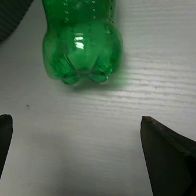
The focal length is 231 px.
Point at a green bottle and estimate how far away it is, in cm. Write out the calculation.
Location: (82, 28)
Edge pixels: (46, 18), (115, 18)
Span in pixels = 115 − 46 = 69 px
Physical span ≈ 5.2 cm
Distance = focal length × physical span / span in pixels = 231 × 5.2 / 69 = 17.4 cm
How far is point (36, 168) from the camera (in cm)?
20.7
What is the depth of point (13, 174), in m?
0.21
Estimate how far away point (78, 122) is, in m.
0.20
